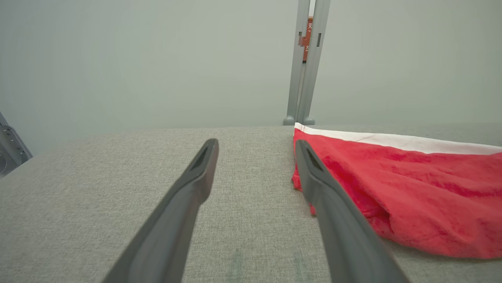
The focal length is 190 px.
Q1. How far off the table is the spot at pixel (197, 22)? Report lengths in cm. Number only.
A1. 16.0

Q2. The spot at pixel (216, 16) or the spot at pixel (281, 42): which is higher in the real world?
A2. spot at pixel (216, 16)

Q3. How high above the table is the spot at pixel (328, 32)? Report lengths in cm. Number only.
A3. 12.9

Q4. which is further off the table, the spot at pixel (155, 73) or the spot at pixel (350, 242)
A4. spot at pixel (350, 242)

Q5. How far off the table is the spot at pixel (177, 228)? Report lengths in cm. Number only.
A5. 10.4

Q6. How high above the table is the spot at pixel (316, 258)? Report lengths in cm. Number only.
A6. 0.0

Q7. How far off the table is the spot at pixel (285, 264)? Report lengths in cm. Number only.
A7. 0.0

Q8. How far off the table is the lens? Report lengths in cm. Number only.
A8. 16.1

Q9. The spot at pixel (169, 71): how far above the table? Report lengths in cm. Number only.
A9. 3.5

